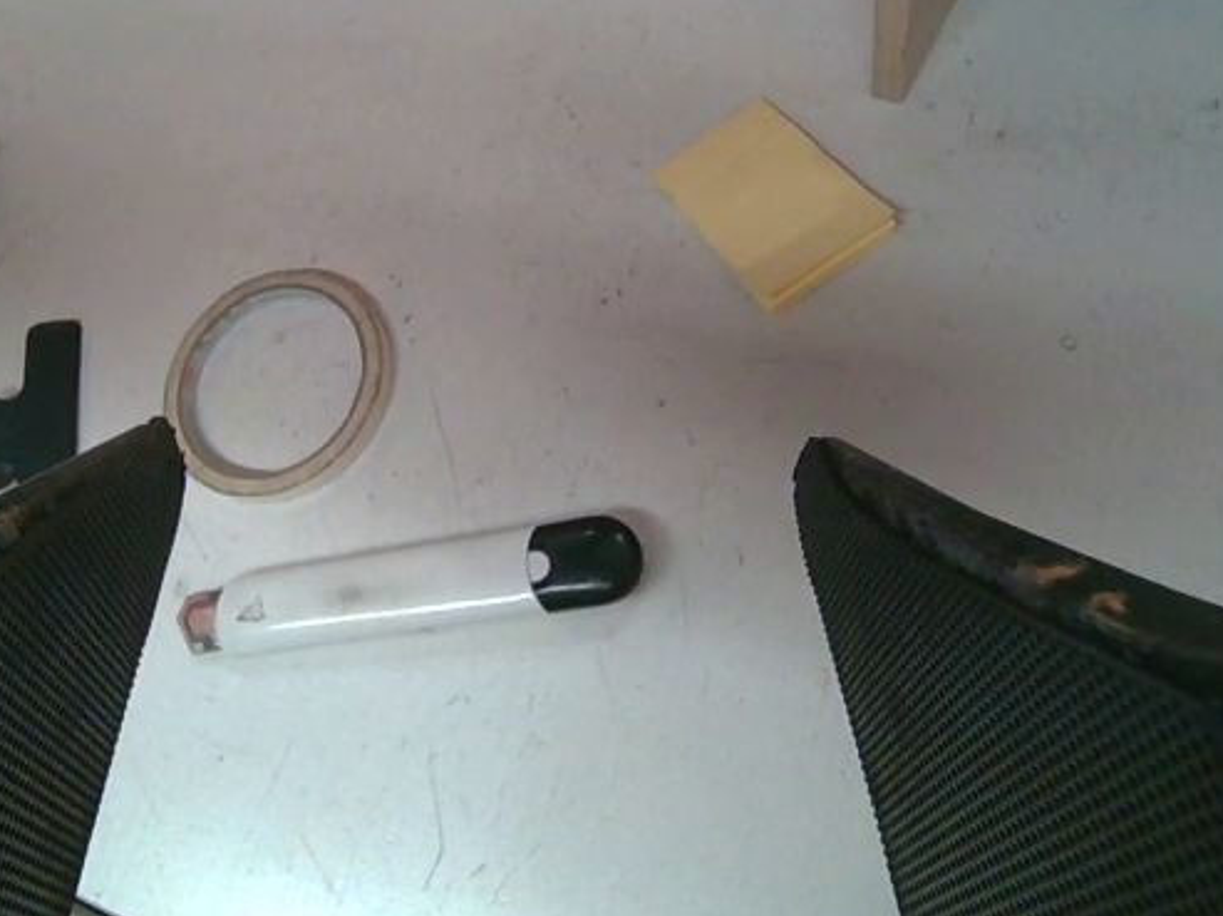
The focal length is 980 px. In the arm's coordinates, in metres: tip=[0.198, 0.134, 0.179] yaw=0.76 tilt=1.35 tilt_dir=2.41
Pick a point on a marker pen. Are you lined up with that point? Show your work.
Marker pen: at (413, 589)
Going straight down, the gripper lands at: (665, 639)
Gap right in the image ≈ -0.077 m
Gap up in the image ≈ 0.016 m
Image right, in the arm's axes = (cos(yaw), sin(yaw)) = (cos(0.76), sin(0.76)) = (0.725, 0.689)
Image up, in the arm's axes = (-sin(yaw), cos(yaw)) = (-0.689, 0.725)
Move = gap right × image right + gap up × image up = -0.077 × (0.725, 0.689) + 0.016 × (-0.689, 0.725) = (-0.067, -0.041) m
New position = tip + move = (0.198, 0.134) + (-0.067, -0.041) = (0.131, 0.093) m
Distance to move = √((-0.067)² + (-0.041)²) = 0.079 m
Lined up (within 0.02 m)? 0.079 ≥ 0.02, so no
